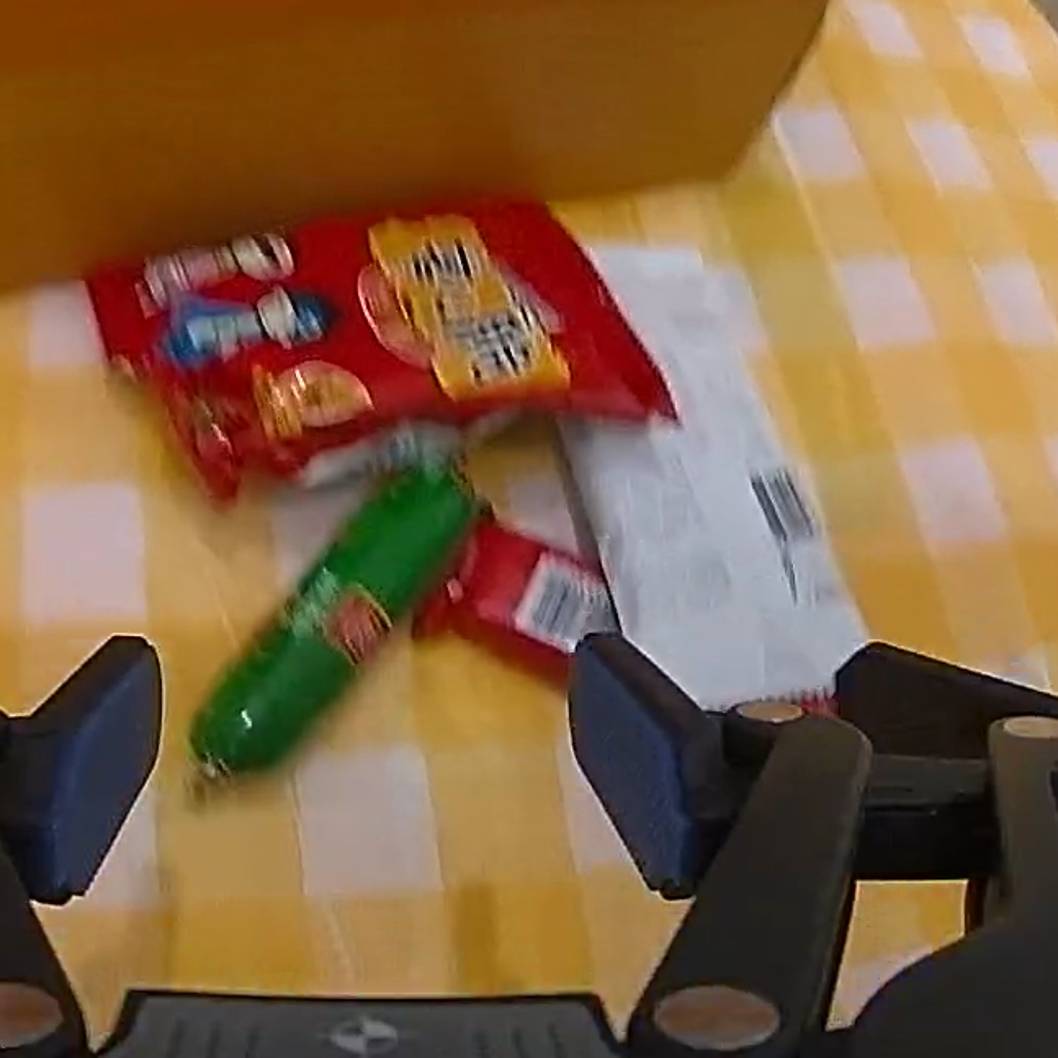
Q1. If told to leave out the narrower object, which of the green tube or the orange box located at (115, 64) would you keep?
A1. the orange box

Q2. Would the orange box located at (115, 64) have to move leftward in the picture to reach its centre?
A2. no

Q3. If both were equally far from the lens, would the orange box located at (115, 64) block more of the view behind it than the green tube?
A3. yes

